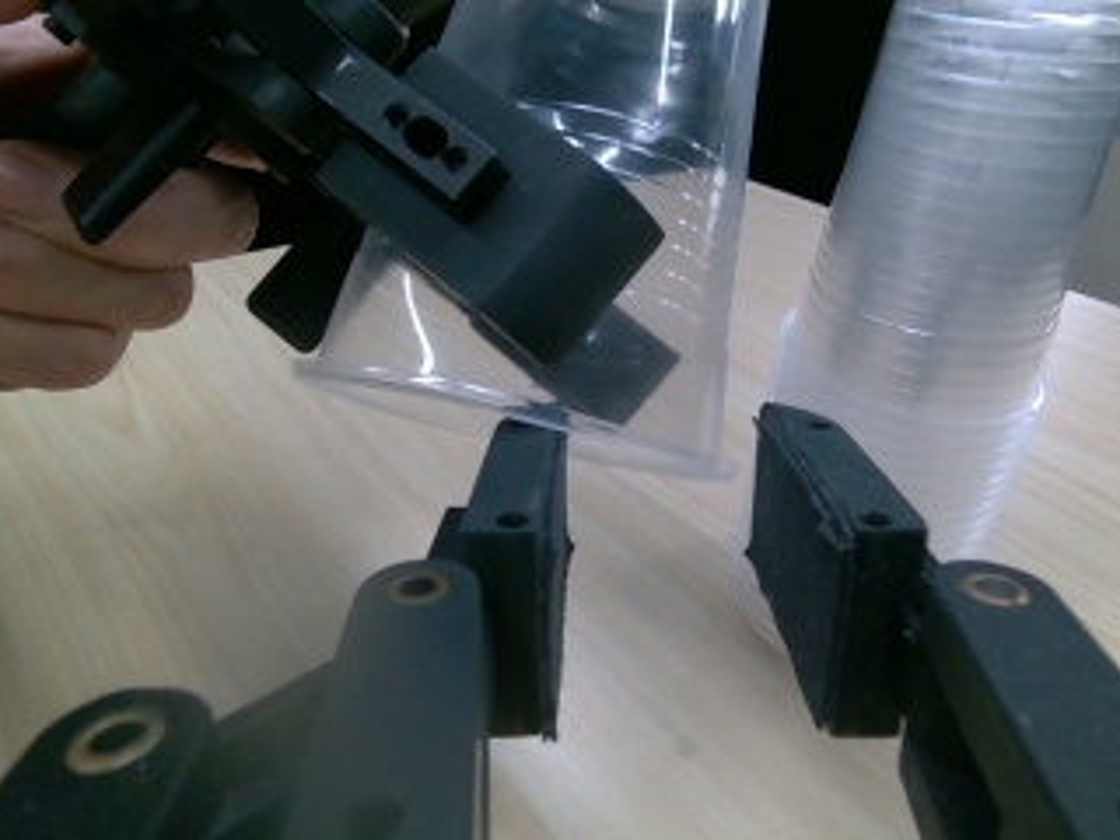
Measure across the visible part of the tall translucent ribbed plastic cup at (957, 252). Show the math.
True size ≈ 5.5 cm
Edges: (829, 215), (1064, 284)
Apparent size = √((1064 - 829)² + (284 - 215)²) = 245 px
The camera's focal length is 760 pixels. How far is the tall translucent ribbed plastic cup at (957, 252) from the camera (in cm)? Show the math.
Depth = focal length · true size / apparent size = 760 · 5.5 / 245 = 17.1 cm
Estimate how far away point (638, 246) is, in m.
0.095
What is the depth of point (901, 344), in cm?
18.1
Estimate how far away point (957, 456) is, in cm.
19.0
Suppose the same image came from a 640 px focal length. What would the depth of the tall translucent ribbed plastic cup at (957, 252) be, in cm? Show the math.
Depth = focal length · true size / apparent size = 640 · 5.5 / 245 = 14.4 cm
